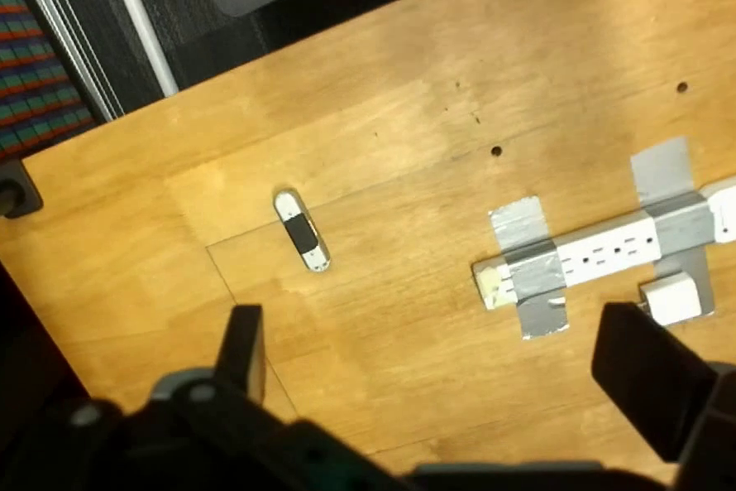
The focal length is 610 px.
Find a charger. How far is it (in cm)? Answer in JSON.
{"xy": [674, 299], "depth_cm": 59.3}
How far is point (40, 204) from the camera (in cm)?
64.2
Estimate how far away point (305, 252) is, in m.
0.62
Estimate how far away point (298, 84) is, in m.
0.56
